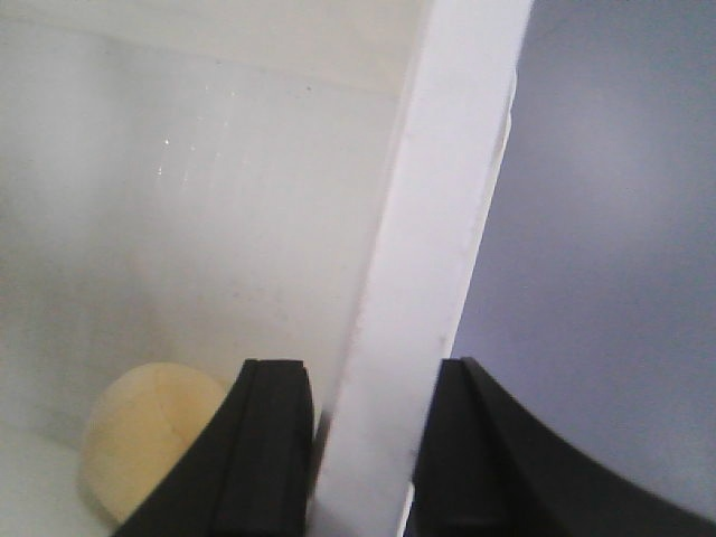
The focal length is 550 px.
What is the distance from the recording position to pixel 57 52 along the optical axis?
1.171ft

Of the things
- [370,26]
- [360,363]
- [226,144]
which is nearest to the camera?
[360,363]

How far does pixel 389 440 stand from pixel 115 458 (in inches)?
7.96

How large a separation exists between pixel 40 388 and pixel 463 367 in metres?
0.34

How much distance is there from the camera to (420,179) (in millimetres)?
94

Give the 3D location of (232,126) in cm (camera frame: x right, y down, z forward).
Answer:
(-7.5, -7.4, 33.3)

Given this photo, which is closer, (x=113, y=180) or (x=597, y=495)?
(x=597, y=495)

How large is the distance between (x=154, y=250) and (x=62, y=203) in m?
0.07

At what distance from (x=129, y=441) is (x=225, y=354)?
86 mm

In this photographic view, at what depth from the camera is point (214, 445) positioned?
8.6 cm

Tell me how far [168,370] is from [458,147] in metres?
0.24

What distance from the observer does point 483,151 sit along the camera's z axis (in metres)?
0.09

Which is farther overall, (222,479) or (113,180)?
(113,180)

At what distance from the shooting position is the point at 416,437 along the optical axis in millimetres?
90

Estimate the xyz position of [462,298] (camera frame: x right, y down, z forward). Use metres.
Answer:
(0.017, 0.008, 0.090)

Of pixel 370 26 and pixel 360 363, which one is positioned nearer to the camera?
pixel 360 363

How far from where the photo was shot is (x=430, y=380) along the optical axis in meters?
0.09

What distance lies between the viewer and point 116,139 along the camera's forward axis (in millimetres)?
349

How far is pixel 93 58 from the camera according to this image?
35.2cm

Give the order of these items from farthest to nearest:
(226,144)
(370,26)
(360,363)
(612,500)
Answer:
(226,144), (370,26), (360,363), (612,500)

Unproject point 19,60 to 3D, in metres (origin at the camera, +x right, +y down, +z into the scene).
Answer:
(-0.220, -0.124, 0.364)

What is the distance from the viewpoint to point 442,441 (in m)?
0.09
